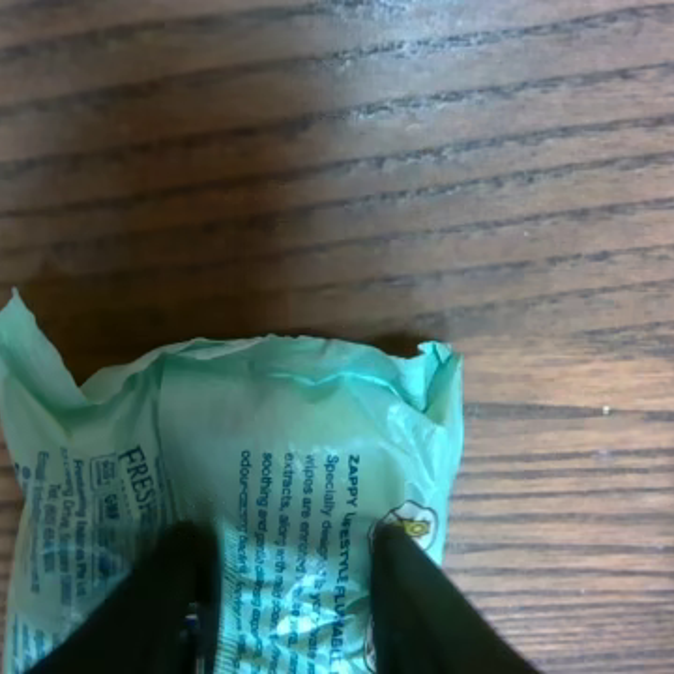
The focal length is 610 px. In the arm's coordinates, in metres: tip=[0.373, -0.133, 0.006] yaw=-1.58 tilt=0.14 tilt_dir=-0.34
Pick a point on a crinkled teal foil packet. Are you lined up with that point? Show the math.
Crinkled teal foil packet: pixel (281, 439)
Going straight down, the gripper lands at: (281, 553)
Offset right in the image ≈ 0.000 m
Offset up in the image ≈ 0.020 m
Image right, in the arm's axes = (cos(yaw), sin(yaw)) = (cos(-1.58), sin(-1.58)) = (-0.009, -1.000)
Image up, in the arm's axes = (-sin(yaw), cos(yaw)) = (1.000, -0.009)
Move = offset right × image right + offset up × image up = 0.000 × (-0.009, -1.000) + 0.020 × (1.000, -0.009) = (0.020, 0.000) m
New position = tip + move = (0.373, -0.133) + (0.020, 0.000) = (0.393, -0.133) m
Distance to move = √(0.020² + 0.000²) = 0.02000 m
Lined up (within 0.02 m)? 0.02000 ≥ 0.02, so no
